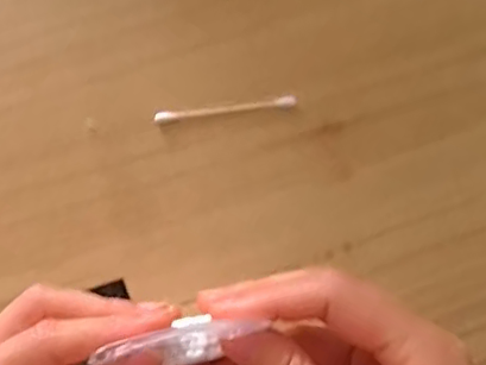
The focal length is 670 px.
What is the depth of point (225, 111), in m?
0.34
